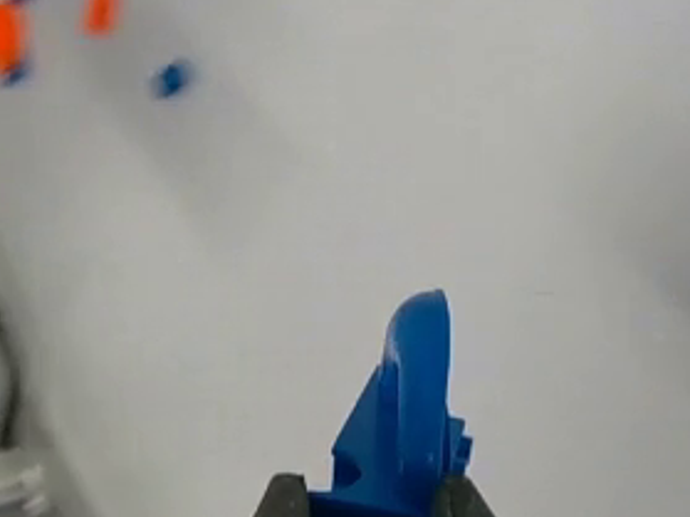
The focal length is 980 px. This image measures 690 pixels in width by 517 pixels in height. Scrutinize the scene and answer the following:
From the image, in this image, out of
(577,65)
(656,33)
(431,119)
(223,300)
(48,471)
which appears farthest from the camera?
(48,471)

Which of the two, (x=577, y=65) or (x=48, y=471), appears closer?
(x=577, y=65)

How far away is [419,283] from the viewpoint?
0.38 m

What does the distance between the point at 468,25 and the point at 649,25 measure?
74 mm

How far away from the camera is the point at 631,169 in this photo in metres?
0.30

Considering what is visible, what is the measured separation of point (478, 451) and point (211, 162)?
0.20 m

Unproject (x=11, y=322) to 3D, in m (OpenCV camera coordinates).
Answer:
(-0.224, 0.044, 0.664)

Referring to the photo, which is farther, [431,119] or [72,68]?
[72,68]

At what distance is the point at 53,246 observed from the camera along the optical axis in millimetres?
609

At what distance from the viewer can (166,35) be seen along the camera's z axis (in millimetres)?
502

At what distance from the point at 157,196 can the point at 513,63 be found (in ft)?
0.78

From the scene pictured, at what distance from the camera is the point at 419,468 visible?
142 millimetres

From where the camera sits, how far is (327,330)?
417 millimetres

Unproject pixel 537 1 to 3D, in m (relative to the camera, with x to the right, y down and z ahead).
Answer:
(0.065, -0.085, 0.332)

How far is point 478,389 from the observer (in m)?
0.35

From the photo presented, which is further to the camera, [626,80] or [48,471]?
[48,471]

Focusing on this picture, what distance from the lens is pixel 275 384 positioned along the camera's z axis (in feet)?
1.46

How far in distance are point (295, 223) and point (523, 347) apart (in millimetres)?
133

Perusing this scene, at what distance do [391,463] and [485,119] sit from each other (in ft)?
0.73

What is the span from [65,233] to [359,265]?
0.859ft

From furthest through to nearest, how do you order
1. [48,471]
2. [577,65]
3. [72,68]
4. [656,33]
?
[48,471], [72,68], [577,65], [656,33]

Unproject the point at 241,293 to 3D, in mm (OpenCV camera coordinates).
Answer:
(-49, 17, 464)

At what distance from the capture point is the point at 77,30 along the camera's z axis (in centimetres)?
57.3
